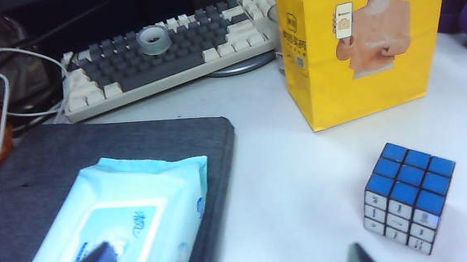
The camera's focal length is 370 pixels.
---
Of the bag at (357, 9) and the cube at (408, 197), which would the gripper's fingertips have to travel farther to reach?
The bag.

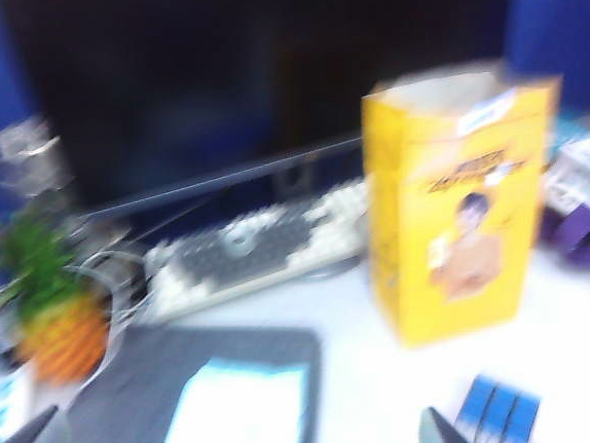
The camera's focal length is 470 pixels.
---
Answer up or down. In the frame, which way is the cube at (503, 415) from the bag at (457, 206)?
Down.

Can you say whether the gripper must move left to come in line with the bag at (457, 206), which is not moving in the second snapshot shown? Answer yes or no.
No.

